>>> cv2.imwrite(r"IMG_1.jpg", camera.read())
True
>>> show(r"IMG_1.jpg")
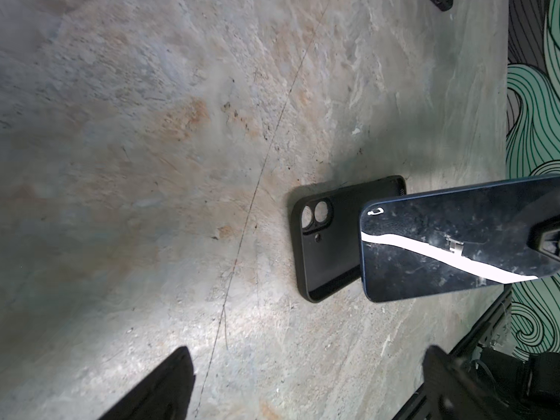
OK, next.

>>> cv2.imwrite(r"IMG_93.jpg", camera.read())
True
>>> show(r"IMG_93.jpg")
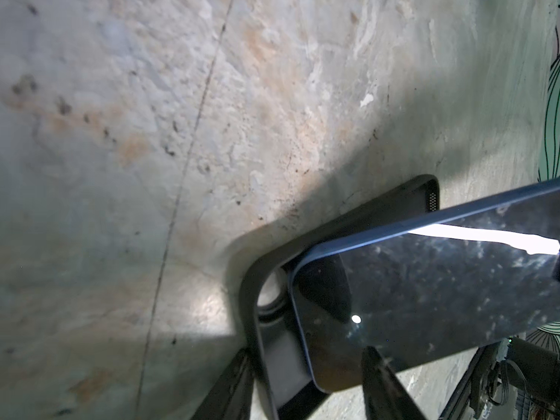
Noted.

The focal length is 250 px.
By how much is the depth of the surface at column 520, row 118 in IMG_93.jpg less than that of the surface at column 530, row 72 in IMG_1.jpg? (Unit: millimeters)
219
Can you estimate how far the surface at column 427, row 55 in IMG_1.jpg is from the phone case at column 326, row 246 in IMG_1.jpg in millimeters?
265
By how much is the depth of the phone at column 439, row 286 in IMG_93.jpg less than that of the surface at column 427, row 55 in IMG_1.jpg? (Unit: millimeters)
195
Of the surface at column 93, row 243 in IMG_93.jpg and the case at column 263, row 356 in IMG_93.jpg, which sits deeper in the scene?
case at column 263, row 356 in IMG_93.jpg
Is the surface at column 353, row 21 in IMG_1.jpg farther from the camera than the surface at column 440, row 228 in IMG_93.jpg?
yes
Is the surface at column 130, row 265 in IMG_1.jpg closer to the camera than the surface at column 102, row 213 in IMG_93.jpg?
no
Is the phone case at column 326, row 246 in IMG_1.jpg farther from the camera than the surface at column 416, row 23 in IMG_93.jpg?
yes
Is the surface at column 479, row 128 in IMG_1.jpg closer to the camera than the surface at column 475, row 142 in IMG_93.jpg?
no
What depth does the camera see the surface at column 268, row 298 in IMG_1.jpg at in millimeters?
171
